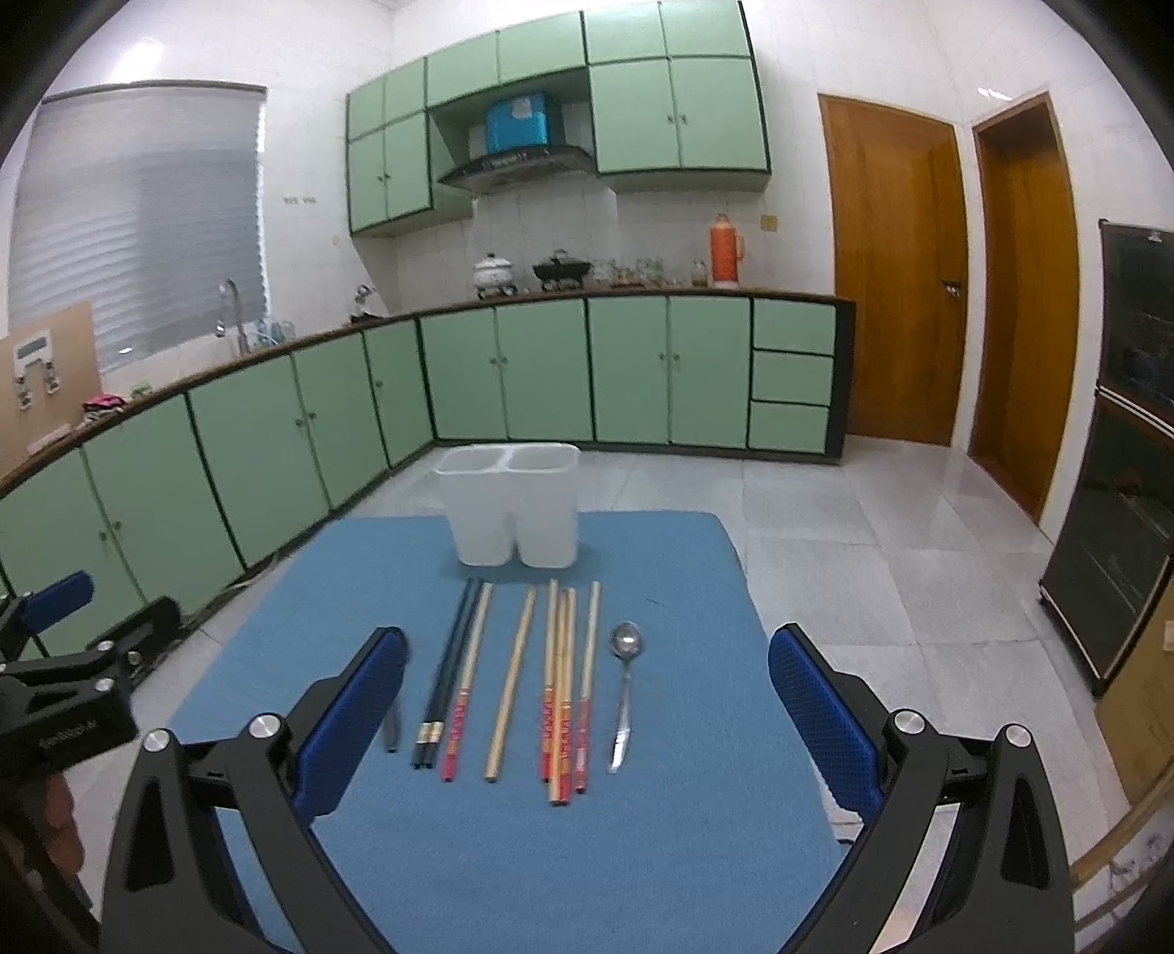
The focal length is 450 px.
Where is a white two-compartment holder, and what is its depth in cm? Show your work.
Location: (512, 503)
Endpoints: (442, 503), (577, 507)
Size in pixels = sqrt((577 - 442)**2 + (507 - 503)**2) = 135 px
True size ~ 14.4 cm
Distance = focal length * true size / size in pixels = 450 * 14.4 / 135 = 48.0 cm
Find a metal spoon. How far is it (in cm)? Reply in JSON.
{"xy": [626, 690], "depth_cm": 33.5}
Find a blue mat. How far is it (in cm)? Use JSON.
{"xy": [661, 845], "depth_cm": 21.6}
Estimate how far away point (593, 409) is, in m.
2.094
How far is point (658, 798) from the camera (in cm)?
24.8
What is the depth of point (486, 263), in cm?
209.2
